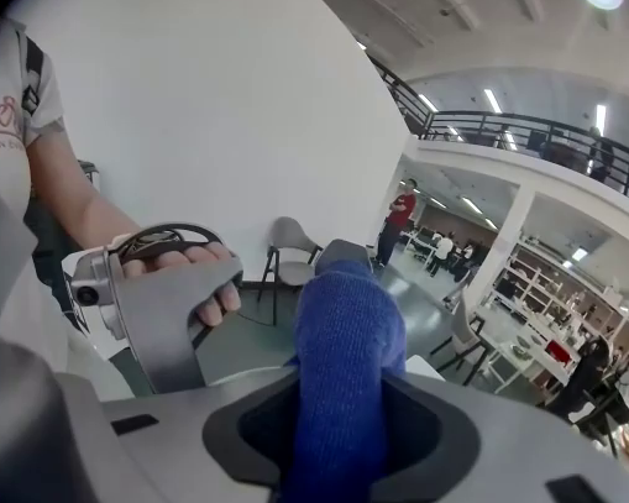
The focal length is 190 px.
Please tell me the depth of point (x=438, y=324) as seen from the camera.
~2156 mm

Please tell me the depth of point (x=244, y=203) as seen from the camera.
~1495 mm

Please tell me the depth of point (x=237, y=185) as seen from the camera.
~1417 mm

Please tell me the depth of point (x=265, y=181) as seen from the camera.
~1486 mm

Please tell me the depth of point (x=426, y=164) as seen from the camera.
~3359 mm

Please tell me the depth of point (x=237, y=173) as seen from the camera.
~1376 mm

